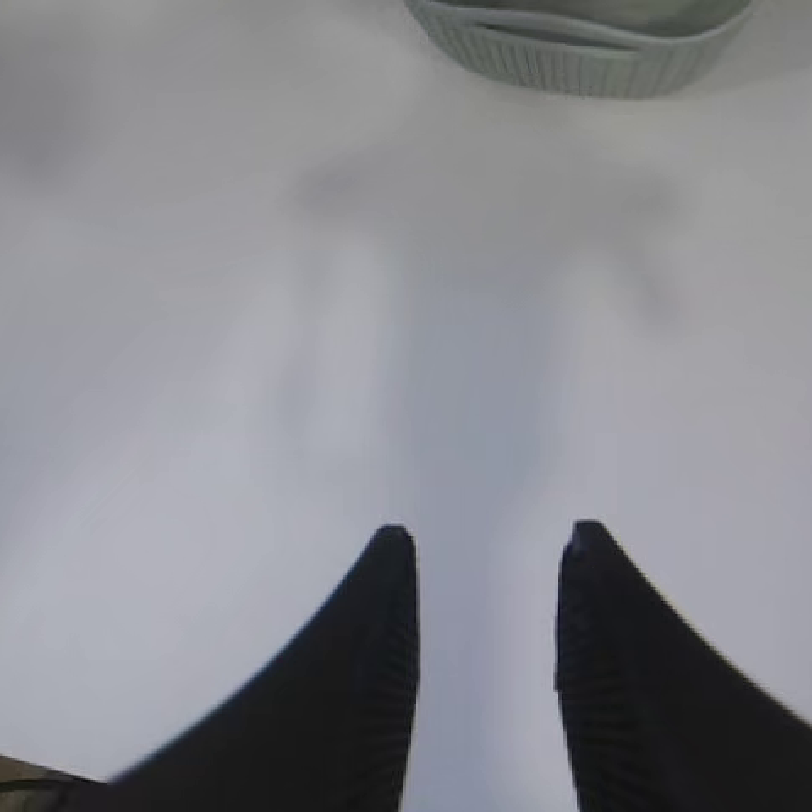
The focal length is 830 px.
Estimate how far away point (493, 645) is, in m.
0.381
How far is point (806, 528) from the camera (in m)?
0.372
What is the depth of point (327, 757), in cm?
6.6
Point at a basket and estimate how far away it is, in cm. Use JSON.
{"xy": [579, 51], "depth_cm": 31.9}
